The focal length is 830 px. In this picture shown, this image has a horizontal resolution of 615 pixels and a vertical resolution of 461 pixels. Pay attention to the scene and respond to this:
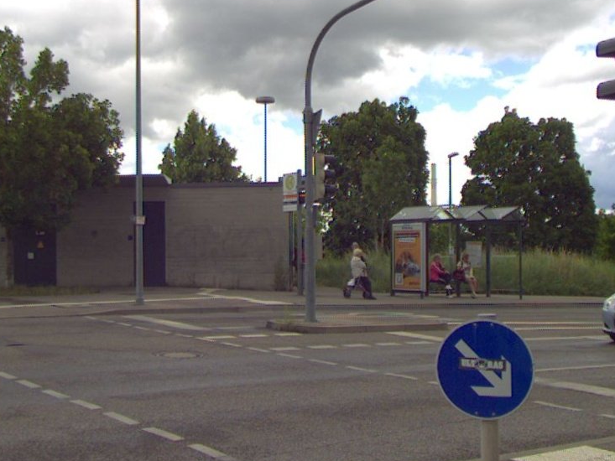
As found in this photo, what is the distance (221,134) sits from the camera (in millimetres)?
46281

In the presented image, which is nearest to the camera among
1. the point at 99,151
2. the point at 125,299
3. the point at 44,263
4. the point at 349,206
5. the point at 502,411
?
the point at 502,411

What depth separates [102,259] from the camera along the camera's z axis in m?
27.2

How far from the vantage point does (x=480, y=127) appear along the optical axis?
46844 millimetres

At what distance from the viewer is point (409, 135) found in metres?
42.9

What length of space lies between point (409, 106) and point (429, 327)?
3035 cm

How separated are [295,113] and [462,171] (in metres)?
32.1

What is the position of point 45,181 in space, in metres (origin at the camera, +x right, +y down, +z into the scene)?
(-7.31, -1.31, 22.40)

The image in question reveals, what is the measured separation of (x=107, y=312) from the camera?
17.3 meters

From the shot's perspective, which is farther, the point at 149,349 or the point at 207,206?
the point at 207,206

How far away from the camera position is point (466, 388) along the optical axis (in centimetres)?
365

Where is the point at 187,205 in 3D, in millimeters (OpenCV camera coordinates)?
(-4036, -776, 27241)

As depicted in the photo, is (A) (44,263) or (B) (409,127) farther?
(B) (409,127)

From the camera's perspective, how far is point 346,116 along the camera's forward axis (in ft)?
143

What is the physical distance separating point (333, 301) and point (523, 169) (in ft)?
87.9

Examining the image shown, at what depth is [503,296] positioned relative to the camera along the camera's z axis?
25.4 meters

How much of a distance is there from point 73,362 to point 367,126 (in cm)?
3337

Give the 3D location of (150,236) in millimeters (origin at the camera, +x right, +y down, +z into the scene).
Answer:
(-5269, 206, 27157)

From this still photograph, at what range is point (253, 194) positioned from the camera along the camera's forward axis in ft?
89.3

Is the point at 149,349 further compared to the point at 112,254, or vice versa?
the point at 112,254

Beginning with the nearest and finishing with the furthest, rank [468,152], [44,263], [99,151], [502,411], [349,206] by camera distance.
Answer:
[502,411], [99,151], [44,263], [349,206], [468,152]

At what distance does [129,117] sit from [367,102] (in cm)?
2713

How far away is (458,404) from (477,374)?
0.51 feet
